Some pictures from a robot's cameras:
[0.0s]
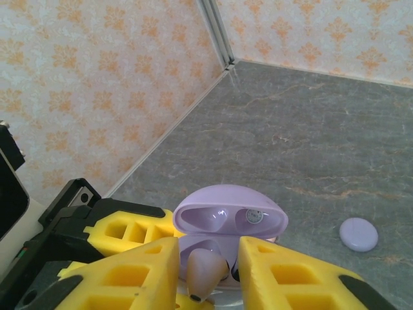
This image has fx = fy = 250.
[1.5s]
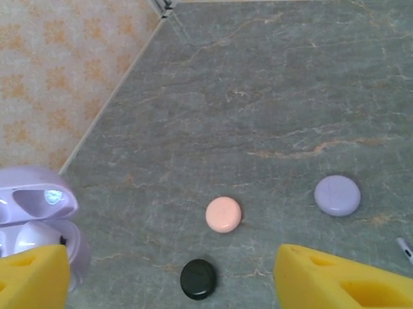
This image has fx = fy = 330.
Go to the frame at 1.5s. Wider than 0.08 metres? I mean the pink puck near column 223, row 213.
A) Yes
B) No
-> B
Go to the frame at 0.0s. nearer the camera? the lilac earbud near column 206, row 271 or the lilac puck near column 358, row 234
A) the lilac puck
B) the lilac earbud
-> B
